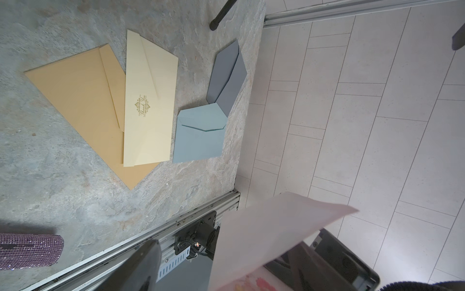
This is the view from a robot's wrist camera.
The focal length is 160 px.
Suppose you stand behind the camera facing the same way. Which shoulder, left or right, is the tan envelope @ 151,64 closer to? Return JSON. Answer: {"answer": "left"}
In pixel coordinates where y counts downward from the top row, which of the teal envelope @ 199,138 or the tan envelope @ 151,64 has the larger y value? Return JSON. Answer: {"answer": "the teal envelope"}
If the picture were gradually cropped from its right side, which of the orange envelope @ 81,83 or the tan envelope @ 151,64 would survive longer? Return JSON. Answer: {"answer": "the orange envelope"}
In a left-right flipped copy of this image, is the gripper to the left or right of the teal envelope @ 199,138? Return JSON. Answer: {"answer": "left"}
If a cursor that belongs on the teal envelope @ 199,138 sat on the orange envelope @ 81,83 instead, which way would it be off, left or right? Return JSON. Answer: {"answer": "left"}
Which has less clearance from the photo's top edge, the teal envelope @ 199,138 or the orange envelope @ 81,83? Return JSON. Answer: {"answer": "the orange envelope"}
